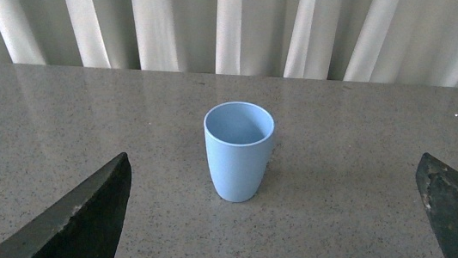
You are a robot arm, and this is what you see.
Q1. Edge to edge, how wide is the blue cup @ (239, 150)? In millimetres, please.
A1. 70 millimetres

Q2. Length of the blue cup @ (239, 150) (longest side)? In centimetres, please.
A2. 12.0 centimetres

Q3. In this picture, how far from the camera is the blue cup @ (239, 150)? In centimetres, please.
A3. 34.9 centimetres

